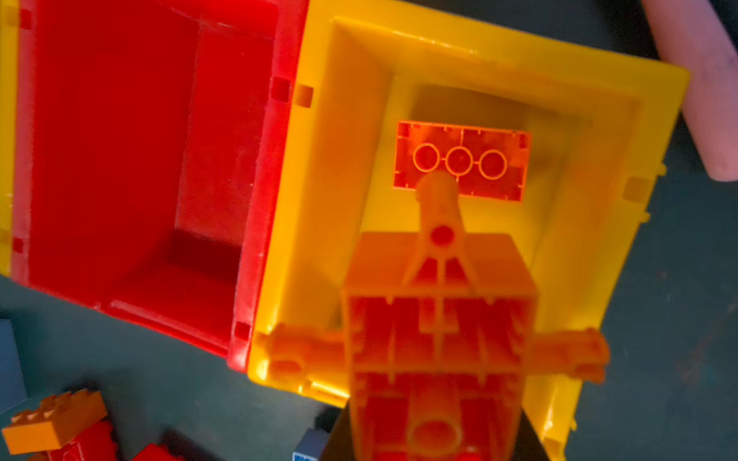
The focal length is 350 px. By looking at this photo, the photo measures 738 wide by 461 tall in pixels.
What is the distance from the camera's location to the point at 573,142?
0.159 meters

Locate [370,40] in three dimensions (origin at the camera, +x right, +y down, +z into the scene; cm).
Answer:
(0.1, -6.5, 12.6)

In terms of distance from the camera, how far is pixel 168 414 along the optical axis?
0.288 metres

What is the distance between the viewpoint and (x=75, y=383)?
0.311m

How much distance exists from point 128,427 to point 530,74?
35.7 cm

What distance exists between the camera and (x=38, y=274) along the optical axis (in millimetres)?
184

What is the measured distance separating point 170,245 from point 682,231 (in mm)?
296

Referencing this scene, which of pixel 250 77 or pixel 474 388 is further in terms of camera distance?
pixel 250 77

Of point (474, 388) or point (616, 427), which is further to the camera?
point (616, 427)

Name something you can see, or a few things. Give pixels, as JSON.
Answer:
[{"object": "odd-shaped orange lego", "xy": [438, 333]}]

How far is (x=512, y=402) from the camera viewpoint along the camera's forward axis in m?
0.061

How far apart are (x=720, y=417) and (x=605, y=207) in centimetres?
16.2

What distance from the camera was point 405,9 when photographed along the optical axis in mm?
107

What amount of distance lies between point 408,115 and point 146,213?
160 millimetres

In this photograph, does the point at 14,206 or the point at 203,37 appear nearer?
the point at 14,206

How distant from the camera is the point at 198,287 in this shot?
0.228 meters

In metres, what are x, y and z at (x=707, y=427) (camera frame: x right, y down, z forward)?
(0.182, 0.100, 0.171)

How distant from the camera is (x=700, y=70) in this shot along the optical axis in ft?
0.407
